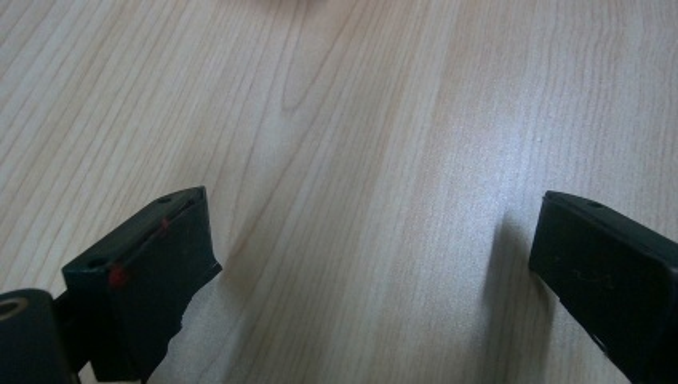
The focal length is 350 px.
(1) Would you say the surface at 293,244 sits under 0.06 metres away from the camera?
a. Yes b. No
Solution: b
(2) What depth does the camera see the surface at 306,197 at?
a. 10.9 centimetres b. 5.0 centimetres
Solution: a
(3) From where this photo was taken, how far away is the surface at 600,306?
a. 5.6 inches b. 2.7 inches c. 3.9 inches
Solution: b
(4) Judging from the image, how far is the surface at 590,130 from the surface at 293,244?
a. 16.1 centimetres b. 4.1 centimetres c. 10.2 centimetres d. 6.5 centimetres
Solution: c
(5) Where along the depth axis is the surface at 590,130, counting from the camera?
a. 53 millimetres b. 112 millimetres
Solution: b
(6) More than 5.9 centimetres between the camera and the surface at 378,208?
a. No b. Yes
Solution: b
